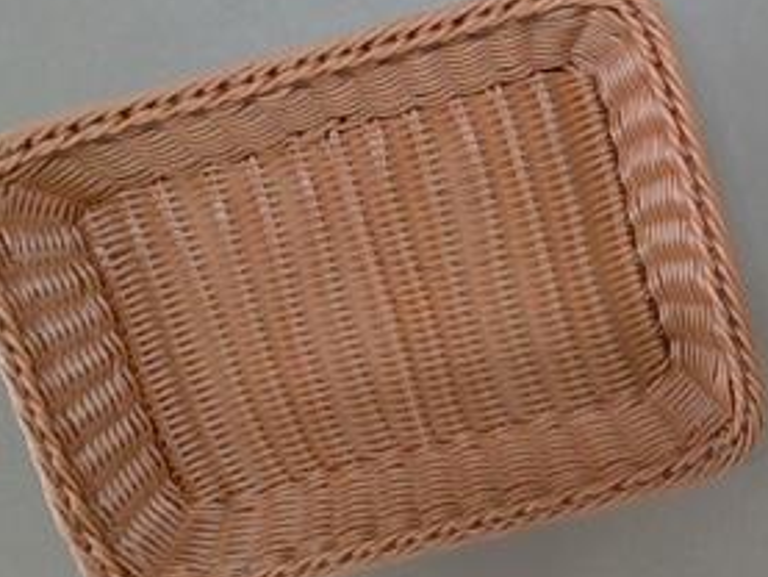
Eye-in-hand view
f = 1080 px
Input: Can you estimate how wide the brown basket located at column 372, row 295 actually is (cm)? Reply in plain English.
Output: The brown basket located at column 372, row 295 is approximately 23.9 cm in width.
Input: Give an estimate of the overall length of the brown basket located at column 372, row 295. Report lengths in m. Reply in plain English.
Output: Taking its longest dimension, the brown basket located at column 372, row 295 measures about 0.339 m.
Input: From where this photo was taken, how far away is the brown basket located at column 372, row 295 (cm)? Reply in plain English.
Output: From the lens, the brown basket located at column 372, row 295 is about 55.3 cm away.
